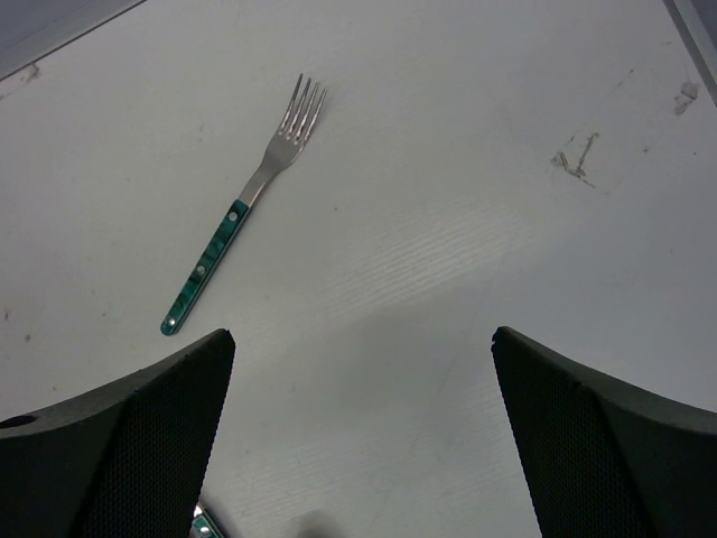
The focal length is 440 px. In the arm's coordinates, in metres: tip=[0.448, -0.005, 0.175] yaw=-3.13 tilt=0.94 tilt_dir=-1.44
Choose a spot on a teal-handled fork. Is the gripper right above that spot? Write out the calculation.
Teal-handled fork: at (289, 139)
Spot straight below the gripper: (404, 314)
Gap right in the image ≈ -0.083 m
Gap up in the image ≈ 0.129 m
Image right, in the arm's axes = (cos(yaw), sin(yaw)) = (cos(-3.13), sin(-3.13)) = (-1.000, -0.012)
Image up, in the arm's axes = (-sin(yaw), cos(yaw)) = (0.012, -1.000)
Move = gap right * image right + gap up * image up = -0.083 * (-1.000, -0.012) + 0.129 * (0.012, -1.000) = (0.085, -0.128) m
New position = tip + move = (0.448, -0.005) + (0.085, -0.128) = (0.533, -0.133) m
Length of the move = sqrt(0.085^2 + (-0.128)^2) = 0.154 m
Lined up (within 0.02 m)? 0.154 >= 0.02, so no
